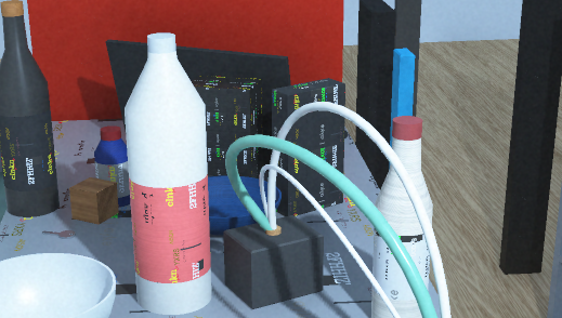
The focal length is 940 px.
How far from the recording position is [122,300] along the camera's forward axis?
1.090 metres

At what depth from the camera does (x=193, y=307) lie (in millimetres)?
1064

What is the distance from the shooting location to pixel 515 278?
9.448ft

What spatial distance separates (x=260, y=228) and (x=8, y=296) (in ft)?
0.979

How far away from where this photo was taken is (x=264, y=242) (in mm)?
1066

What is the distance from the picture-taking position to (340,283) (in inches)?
44.52

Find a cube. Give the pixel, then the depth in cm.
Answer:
(94,200), 128.8 cm

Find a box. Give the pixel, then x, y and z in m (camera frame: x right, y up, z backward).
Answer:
(312, 137), at (0.043, 0.029, -1.303)

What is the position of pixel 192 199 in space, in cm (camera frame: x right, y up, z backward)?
(-9.7, -4.4, -102.2)

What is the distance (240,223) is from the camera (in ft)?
4.001

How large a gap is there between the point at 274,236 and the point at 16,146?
0.427 metres

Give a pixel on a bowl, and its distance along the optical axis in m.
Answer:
(37, 302), 1.039 m

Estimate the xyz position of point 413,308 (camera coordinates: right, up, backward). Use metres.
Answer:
(0.141, -0.160, -1.015)

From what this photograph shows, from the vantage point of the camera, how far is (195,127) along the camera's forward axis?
3.284ft

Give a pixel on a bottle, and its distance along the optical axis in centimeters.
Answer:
(24, 122), 127.7 centimeters

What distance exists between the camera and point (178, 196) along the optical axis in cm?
101.1
